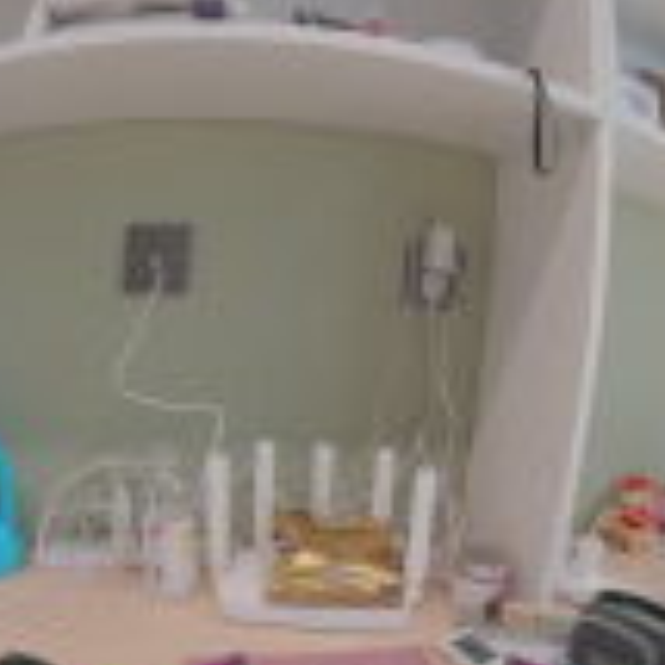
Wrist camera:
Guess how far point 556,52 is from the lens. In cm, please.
58.6
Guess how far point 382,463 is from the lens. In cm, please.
66.3
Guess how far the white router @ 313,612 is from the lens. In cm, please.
54.0
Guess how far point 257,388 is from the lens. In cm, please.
73.1
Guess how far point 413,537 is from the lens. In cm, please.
58.8
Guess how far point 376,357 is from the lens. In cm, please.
76.0
